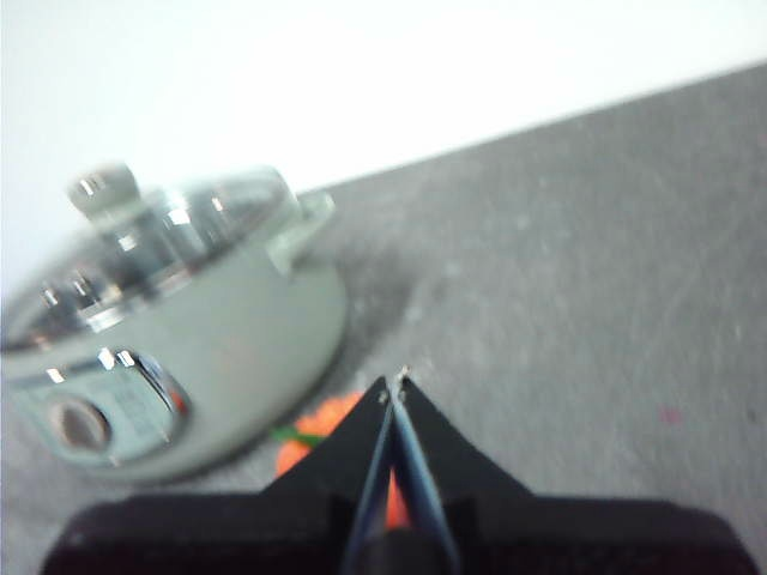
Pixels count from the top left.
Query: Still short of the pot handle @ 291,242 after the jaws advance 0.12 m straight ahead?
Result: yep
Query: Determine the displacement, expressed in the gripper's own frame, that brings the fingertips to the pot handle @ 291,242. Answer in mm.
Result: 66 mm to the left, 29 mm down, 226 mm forward
